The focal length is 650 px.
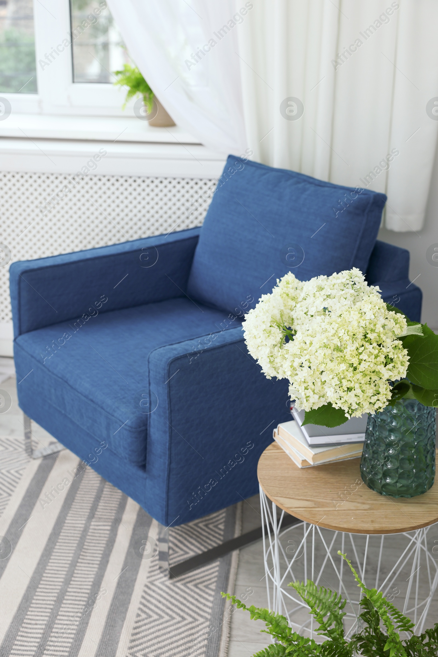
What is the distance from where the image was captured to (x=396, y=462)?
1192 millimetres

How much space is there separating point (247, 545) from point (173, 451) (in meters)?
0.43

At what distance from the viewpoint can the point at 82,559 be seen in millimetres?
1747

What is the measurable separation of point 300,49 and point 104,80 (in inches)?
40.8

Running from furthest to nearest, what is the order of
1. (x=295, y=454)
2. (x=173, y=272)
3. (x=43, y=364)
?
1. (x=173, y=272)
2. (x=43, y=364)
3. (x=295, y=454)

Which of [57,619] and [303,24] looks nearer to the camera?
[57,619]

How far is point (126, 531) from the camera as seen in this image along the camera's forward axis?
1.85 metres

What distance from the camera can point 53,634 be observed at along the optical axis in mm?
1523

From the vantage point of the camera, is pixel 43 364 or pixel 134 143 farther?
pixel 134 143

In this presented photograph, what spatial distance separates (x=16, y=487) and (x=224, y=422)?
810 millimetres

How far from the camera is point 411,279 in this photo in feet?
8.00

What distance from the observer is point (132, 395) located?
1.65m

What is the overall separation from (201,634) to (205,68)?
187 centimetres

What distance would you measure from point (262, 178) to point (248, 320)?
963 millimetres

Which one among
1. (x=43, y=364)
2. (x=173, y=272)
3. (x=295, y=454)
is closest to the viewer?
(x=295, y=454)

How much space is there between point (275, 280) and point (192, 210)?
771 mm

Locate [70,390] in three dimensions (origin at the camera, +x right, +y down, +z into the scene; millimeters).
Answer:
(-400, 166, 1754)

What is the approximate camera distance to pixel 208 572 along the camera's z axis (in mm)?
1705

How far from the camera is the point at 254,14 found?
7.00 ft

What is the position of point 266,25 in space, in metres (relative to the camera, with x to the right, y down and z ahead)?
(0.16, -1.00, 2.15)

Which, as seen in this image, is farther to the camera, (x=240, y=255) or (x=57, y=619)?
(x=240, y=255)

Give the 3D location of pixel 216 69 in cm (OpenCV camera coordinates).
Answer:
(-1, -91, 228)

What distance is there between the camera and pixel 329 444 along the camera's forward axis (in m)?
1.31
